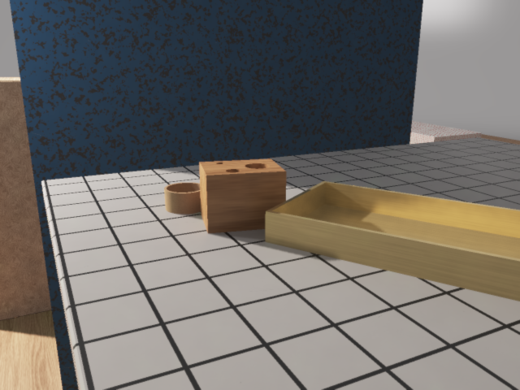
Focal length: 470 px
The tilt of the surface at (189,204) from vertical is 1°.
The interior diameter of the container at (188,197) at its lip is 0.044 m.
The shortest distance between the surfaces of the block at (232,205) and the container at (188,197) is 0.008 m.
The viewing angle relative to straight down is 74°.
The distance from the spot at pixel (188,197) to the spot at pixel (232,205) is 0.079 m.
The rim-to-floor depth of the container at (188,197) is 0.022 m.
